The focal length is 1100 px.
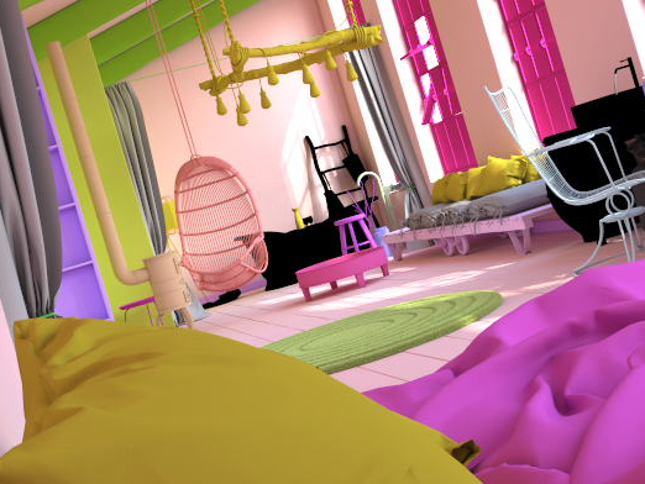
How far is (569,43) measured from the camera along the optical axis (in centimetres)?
864

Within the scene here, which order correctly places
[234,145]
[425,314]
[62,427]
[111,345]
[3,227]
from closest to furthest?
[62,427], [111,345], [3,227], [425,314], [234,145]

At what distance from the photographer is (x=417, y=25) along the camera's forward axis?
1259 centimetres

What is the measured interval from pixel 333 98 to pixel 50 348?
1332 centimetres

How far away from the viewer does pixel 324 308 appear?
918 centimetres

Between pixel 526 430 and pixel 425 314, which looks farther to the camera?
pixel 425 314

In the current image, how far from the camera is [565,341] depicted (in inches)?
94.9

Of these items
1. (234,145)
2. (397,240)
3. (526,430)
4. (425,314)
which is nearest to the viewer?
(526,430)

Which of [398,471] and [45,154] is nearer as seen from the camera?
[398,471]

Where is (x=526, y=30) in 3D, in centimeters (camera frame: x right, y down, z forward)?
(182, -188, 970)

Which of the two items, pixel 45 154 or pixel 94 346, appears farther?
pixel 45 154

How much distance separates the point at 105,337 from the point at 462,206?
862 cm

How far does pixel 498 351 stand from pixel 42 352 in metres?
1.28

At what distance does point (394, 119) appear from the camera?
12790 mm

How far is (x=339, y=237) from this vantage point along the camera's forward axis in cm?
1329

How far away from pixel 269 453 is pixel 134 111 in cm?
1145

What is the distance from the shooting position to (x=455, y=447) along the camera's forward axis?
6.16 ft

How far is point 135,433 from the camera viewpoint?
88 cm

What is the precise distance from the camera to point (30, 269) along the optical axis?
3988 mm

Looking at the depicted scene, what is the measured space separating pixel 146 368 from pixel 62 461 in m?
0.26

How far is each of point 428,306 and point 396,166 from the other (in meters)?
6.26

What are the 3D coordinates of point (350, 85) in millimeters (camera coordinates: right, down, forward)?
(365, -2054, 14341)

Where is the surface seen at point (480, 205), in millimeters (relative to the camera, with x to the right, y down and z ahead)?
(1344, -312, 9360)
